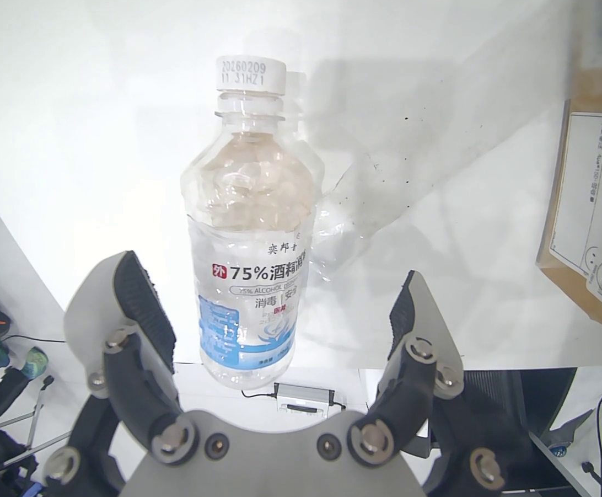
Prompt: What's the depth to the surface at (11, 385)?
Response: Looks like 1.215m.

Prompt: What's the spatial distance between the surface at (116, 288) and the surface at (315, 310)?
Response: Estimated: 0.147m.

Prompt: What distance is the surface at (7, 387) from the camera at?
Response: 1.192m or so.

Prompt: Can you tell if the surface at (166, 483) is more than 0.11m away from the camera?
Response: no

Prompt: Could you estimate how far the surface at (312, 443) is from the camera?
Response: I'd estimate 0.057m.

Prompt: What is the depth value of the surface at (315, 310)?
Response: That's 0.207m.

